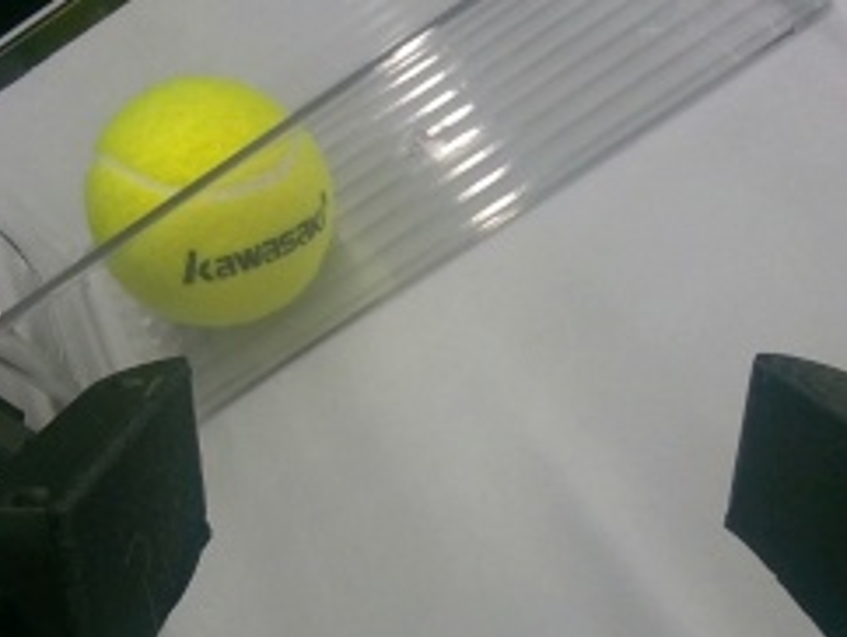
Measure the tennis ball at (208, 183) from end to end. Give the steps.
Actual size ≈ 6.3 cm
Opposite edges: (208, 78), (208, 323)
Apparent size = 323 − 78 = 245 px
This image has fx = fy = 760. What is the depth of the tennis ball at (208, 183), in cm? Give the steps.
Depth = focal length × actual size / apparent size = 760 × 6.3 / 245 = 19.5 cm
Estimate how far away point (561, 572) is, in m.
0.183
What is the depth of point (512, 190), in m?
0.234
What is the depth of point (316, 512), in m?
0.209
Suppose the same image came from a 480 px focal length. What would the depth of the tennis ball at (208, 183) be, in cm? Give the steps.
Depth = focal length × actual size / apparent size = 480 × 6.3 / 245 = 12.3 cm
